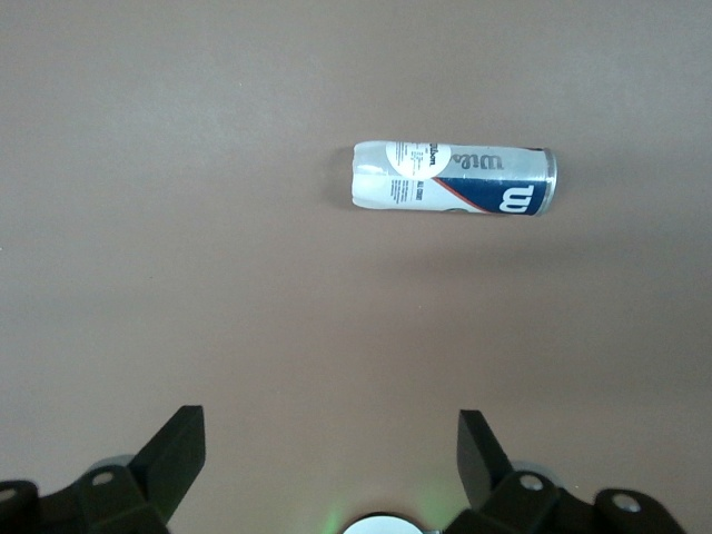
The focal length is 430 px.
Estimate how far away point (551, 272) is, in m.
0.557
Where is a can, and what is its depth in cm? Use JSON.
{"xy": [398, 175], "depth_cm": 45.4}
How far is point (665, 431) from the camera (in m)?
0.622
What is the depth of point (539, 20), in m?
0.474
